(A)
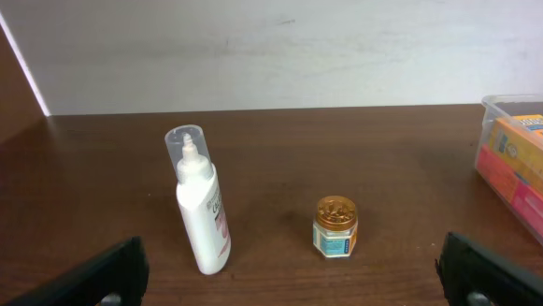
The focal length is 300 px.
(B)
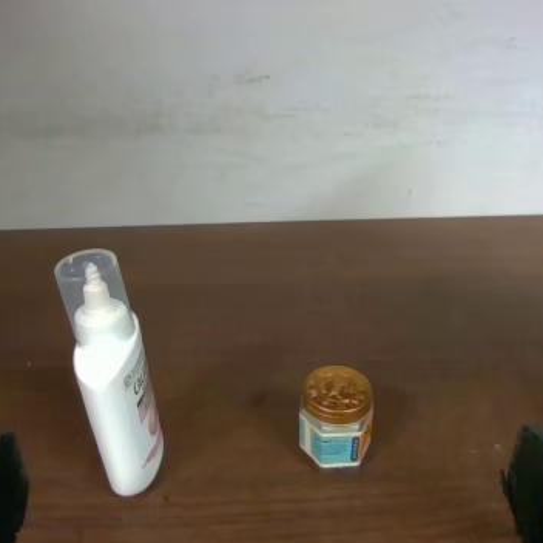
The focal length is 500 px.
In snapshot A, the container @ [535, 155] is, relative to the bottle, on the right.
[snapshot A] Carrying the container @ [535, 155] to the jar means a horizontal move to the left in the frame.
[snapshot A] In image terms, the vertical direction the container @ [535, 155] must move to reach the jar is down.
